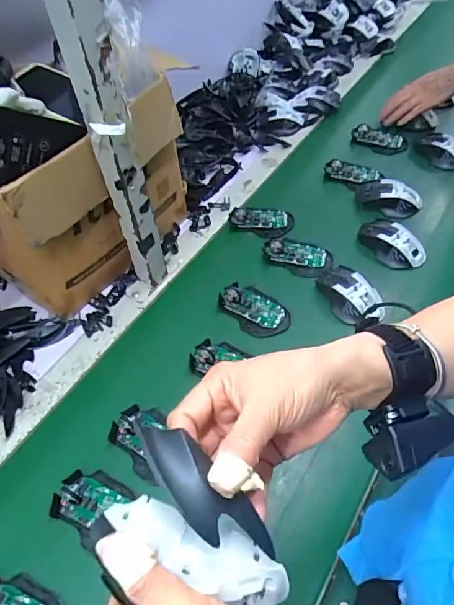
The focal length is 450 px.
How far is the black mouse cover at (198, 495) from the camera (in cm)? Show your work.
Edges: (148, 427), (274, 560)
True size ≈ 10.0 cm
Size in the image = √((274 − 148)² + (560 − 427)²) = 183 px
Depth = focal length × true size ÷ size in the image = 450 × 10.0 ÷ 183 = 24.6 cm
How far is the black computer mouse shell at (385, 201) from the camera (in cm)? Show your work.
Edges: (356, 187), (421, 208)
True size ≈ 12.3 cm
Size in the image = √((421 − 356)² + (208 − 187)²) = 68 px
Depth = focal length × true size ÷ size in the image = 450 × 12.3 ÷ 68 = 81.4 cm
